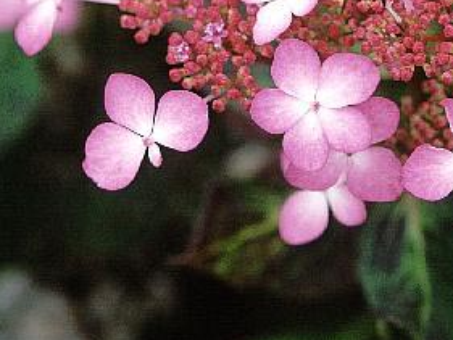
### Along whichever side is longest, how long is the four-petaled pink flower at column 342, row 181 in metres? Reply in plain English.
Roughly 0.029 meters.

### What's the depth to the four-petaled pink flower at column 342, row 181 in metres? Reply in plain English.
About 0.308 meters.

